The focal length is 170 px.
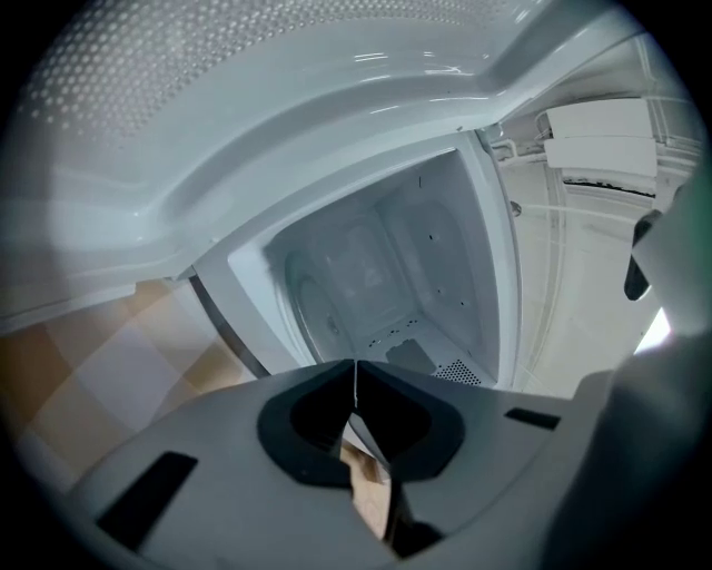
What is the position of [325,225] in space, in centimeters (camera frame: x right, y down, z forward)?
(-6.2, -11.2, 31.8)

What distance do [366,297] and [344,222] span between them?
0.598 feet

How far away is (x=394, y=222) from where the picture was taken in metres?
0.301

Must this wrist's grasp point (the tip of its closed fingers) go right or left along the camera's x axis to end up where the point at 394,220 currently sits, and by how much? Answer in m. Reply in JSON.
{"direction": "right", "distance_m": 0.061}

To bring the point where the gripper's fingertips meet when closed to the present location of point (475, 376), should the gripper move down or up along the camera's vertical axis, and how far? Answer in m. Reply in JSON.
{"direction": "down", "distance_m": 0.087}

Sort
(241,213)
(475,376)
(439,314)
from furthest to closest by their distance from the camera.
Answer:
1. (439,314)
2. (475,376)
3. (241,213)

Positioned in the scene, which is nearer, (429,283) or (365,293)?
(429,283)

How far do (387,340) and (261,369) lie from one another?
310 millimetres

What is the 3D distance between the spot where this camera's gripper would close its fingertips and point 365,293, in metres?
0.291

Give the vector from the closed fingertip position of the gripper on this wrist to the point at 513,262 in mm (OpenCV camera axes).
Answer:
(130, -71, 6)

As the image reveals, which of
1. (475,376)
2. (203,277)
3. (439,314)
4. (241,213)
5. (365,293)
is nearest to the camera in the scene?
(241,213)

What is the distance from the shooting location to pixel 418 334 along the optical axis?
0.346 m

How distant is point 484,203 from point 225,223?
0.167 m

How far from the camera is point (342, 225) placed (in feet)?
1.134

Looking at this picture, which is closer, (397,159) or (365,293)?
(397,159)

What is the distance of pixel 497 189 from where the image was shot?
0.322ft

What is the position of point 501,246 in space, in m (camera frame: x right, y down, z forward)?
(0.118, -0.029, 0.111)

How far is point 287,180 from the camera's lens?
69 mm

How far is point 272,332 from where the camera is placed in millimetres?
108

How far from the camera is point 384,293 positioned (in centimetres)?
40.3

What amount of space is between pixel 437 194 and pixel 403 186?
0.061 metres

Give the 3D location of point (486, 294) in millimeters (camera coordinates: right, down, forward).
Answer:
(127, 12, 140)

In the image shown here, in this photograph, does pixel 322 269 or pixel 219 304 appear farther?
pixel 322 269

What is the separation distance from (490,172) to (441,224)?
0.087m

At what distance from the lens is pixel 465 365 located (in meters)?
0.224

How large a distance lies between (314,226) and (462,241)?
0.248 meters

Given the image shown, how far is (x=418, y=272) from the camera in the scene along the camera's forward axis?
0.335 metres
